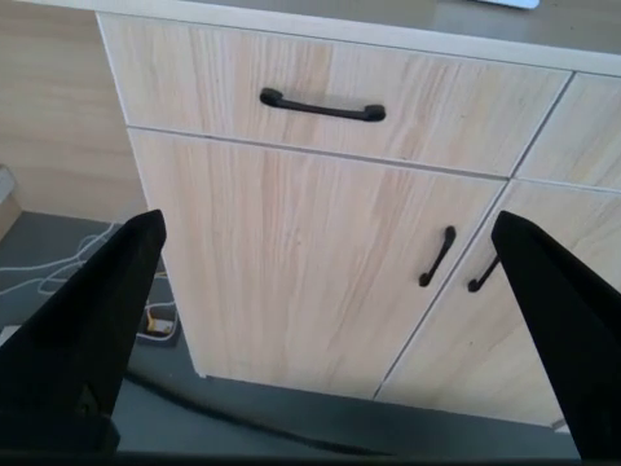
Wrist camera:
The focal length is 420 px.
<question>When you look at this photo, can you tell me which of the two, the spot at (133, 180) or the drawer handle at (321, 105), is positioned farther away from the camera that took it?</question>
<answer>spot at (133, 180)</answer>
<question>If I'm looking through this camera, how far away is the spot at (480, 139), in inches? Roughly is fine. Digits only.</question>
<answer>17</answer>
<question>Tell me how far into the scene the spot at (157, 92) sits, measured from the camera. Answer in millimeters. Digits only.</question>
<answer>437</answer>
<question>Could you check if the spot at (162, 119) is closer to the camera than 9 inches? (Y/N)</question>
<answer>N</answer>
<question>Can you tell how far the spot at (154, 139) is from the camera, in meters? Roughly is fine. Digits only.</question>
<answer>0.48</answer>
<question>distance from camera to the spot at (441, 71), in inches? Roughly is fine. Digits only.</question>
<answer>15</answer>
